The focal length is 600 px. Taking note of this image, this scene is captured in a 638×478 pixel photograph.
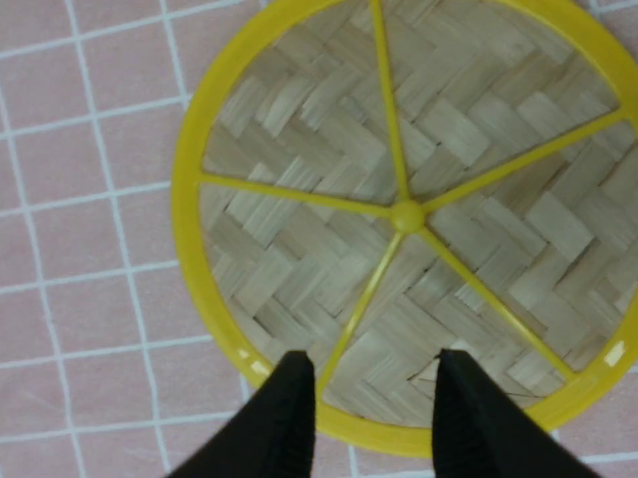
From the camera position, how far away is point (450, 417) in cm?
9.7

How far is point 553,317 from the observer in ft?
0.780

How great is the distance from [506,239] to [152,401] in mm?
190

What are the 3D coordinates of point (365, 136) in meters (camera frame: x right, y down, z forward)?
(0.019, -0.042, 0.243)

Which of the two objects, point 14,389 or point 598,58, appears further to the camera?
point 14,389

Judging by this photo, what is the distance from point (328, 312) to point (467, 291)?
5.9 centimetres

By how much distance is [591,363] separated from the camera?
9.47 inches

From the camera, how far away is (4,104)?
1.013 feet

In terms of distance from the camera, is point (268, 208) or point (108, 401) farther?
point (108, 401)

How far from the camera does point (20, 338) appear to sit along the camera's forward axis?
1.043 feet

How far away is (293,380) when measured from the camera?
0.100 meters

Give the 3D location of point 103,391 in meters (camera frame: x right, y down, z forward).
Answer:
(-0.108, 0.077, 0.310)

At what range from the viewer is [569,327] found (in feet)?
0.782

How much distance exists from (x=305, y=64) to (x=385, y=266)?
0.091 meters

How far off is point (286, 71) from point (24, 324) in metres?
0.187

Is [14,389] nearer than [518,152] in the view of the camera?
No

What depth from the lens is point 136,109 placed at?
0.294 metres

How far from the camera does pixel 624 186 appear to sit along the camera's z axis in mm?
232

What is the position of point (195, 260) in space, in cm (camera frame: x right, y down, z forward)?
(-5.5, 1.0, 27.5)

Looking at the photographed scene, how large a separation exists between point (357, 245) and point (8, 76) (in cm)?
19.6

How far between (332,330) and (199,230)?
0.075 m
